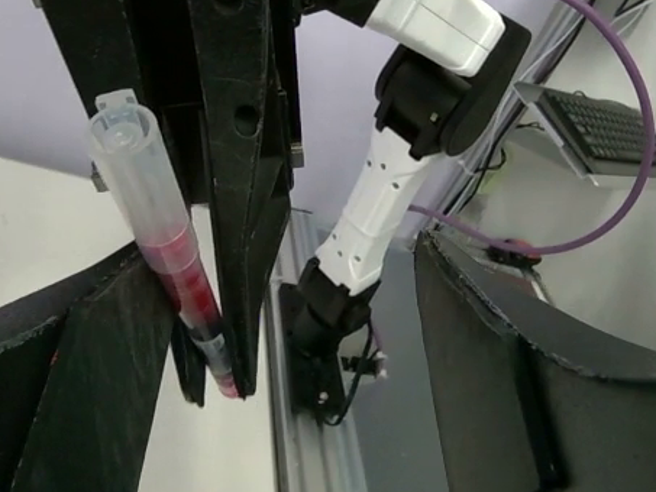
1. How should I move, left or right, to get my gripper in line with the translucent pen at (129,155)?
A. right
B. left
B. left
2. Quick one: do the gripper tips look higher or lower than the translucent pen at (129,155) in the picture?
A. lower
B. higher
A. lower
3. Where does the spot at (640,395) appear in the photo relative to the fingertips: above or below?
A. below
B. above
A. below
